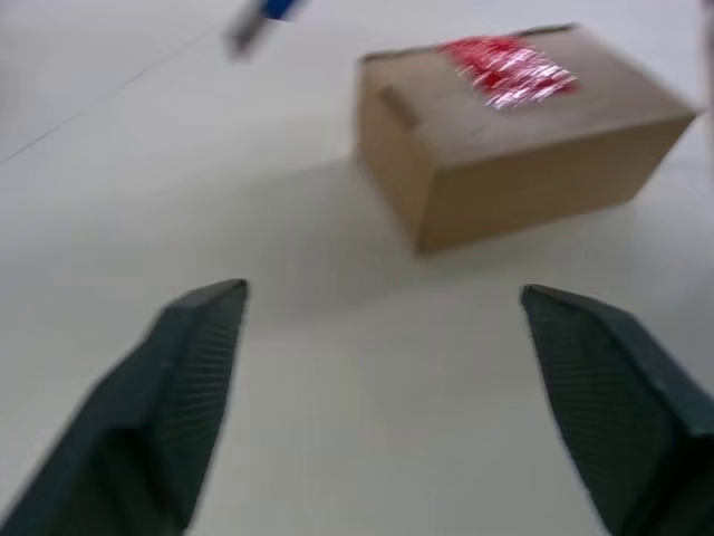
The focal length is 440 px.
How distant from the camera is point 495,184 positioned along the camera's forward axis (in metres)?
0.21

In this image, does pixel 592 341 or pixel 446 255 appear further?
pixel 446 255

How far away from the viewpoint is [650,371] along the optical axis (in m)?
0.06

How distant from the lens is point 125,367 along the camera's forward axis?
0.06 m

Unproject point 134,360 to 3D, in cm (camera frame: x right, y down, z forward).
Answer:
(-3.2, 1.3, 6.3)

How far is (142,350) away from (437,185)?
0.16 meters

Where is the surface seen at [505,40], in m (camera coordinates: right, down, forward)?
(0.089, -0.137, 0.259)

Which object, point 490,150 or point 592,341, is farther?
point 490,150

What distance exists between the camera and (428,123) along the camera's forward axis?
0.21m

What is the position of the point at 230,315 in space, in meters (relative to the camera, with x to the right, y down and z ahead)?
(-0.025, 0.009, 0.087)

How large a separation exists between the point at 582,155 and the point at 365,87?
4.76 inches

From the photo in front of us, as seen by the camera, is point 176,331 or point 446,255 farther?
point 446,255

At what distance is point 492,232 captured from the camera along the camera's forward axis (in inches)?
9.48

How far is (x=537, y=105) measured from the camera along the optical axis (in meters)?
0.22

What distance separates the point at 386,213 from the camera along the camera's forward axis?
256mm

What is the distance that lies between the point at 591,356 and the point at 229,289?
68 millimetres

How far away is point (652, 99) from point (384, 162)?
0.15 m

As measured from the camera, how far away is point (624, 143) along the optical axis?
0.23m

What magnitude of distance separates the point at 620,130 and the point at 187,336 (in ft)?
0.77

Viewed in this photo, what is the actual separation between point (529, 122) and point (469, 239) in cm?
6.6

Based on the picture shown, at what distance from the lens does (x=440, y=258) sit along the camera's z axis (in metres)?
0.23
